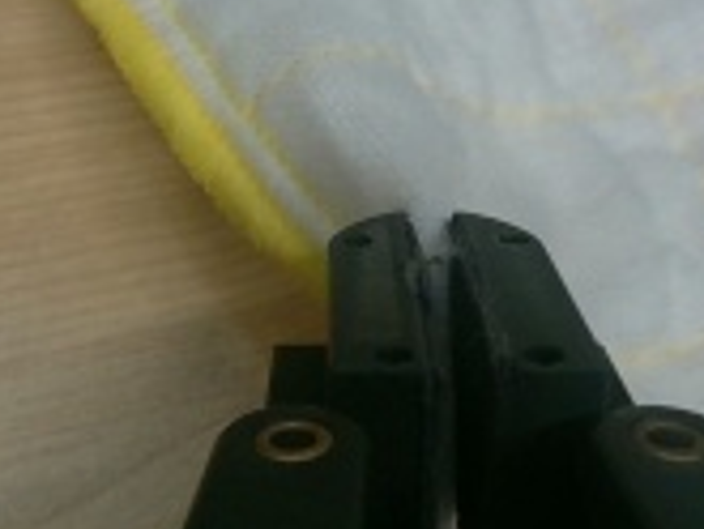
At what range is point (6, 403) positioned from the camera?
120 millimetres

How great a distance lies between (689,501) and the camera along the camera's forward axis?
0.214ft

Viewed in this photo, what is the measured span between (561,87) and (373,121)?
4.9 cm

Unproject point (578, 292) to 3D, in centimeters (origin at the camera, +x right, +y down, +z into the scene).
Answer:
(3.2, 0.4, 13.0)

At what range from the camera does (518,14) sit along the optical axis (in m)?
0.168

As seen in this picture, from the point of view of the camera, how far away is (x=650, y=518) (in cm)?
6.3

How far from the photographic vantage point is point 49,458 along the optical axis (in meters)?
0.117

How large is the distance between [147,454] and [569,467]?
0.062 metres

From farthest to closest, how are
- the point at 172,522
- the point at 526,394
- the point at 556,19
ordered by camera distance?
the point at 556,19 > the point at 172,522 > the point at 526,394

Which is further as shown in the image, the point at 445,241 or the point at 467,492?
the point at 445,241

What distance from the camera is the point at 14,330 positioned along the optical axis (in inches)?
4.92

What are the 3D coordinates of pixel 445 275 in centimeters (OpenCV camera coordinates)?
(1.1, 0.1, 11.0)

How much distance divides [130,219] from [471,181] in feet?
0.166

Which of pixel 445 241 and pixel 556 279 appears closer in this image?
pixel 556 279

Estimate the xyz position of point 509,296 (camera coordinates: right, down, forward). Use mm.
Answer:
(15, 3, 90)

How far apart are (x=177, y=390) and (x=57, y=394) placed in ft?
0.051

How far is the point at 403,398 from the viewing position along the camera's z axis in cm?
7.9

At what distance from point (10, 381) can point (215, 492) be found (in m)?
0.066

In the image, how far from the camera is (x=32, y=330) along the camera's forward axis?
0.412ft

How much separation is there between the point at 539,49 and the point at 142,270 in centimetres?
8.1

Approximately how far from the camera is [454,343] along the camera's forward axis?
0.098m

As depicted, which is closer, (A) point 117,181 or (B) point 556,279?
(B) point 556,279

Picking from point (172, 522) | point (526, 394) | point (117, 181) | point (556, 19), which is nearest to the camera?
point (526, 394)
